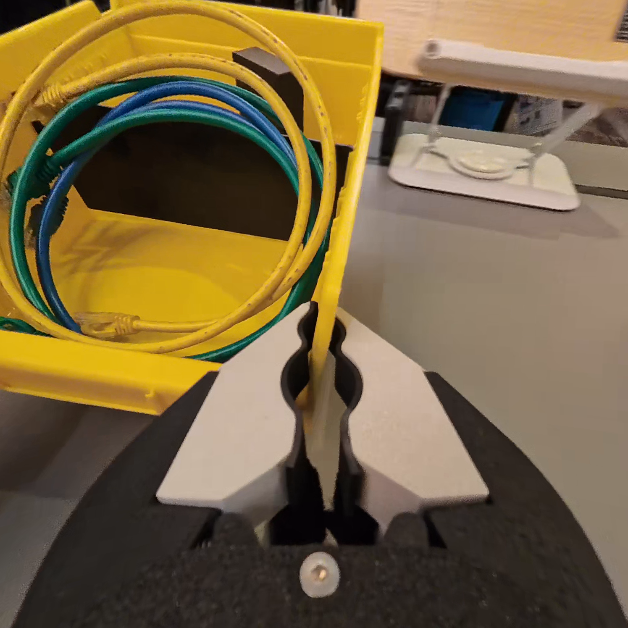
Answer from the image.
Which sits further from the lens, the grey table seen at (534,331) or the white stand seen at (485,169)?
the white stand
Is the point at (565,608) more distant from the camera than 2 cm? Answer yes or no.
yes
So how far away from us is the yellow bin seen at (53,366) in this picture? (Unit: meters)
0.14 m
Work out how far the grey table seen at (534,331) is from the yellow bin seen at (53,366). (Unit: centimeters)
31 cm
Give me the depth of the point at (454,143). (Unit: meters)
0.51 m
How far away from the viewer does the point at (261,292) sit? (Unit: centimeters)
16 cm
